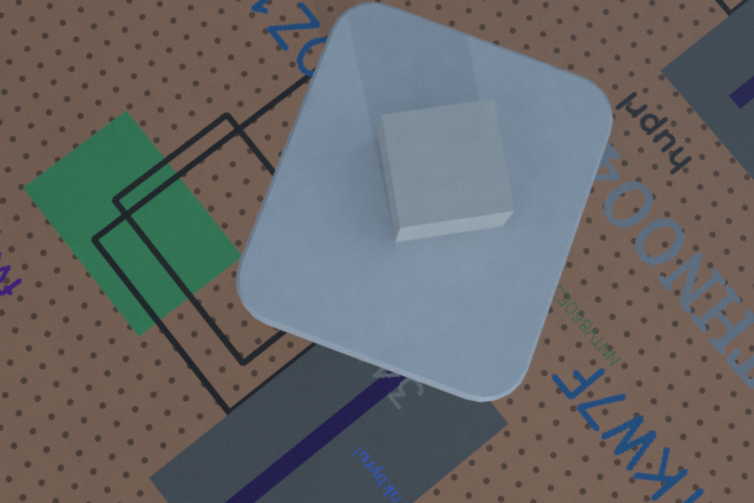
Verify: pixel (276, 151) has smaller depth from the camera than the block near (444, 170). (Y/N) Answer: N
Verify: pixel (453, 33) has smaller depth from the camera than pixel (129, 356). (Y/N) Answer: Y
Verify: pixel (576, 203) has smaller depth from the camera than pixel (261, 353). (Y/N) Answer: Y
Verify: pixel (400, 365) has smaller depth from the camera than pixel (632, 200). (Y/N) Answer: Y
